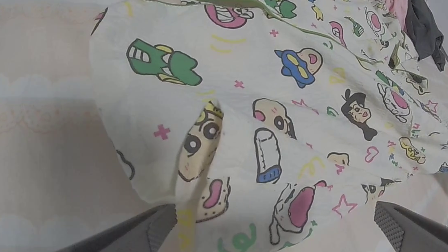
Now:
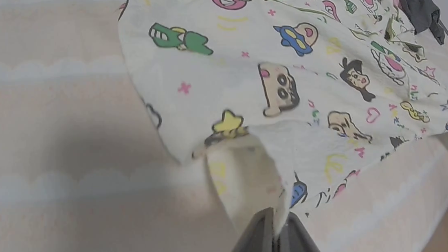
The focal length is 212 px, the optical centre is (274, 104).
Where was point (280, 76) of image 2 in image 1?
[277, 119]
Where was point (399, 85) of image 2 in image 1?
[402, 122]
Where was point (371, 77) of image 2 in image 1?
[373, 110]
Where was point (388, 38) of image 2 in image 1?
[392, 66]
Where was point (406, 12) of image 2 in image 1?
[412, 37]
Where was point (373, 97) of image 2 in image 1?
[374, 134]
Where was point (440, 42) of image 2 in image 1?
[440, 68]
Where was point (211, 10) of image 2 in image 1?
[205, 26]
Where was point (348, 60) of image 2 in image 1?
[351, 92]
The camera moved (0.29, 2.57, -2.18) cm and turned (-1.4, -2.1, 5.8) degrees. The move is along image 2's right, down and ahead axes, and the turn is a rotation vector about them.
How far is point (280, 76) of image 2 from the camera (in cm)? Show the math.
Same point in image 1: (277, 119)
Lens distortion: small
With the camera's turn undone = (277, 119) rotated by (1.4, 2.1, -5.8) degrees = (286, 113)
Shift in y = 113 - 76 = 37 px
Pixels from centre = 113 - 104 = 9 px
Depth = (focal length × move down - pixels from centre × move ahead) / shift = (212 × 2.57 - 9 × (-2.18)) / 37 = (544.84 - (-19.62)) / 37 = 564.46 / 37 = 15.3 cm
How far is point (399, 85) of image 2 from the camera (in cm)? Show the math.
Same point in image 1: (402, 122)
Lens distortion: too large to triangulate
Estimated depth ≈ 25.0 cm
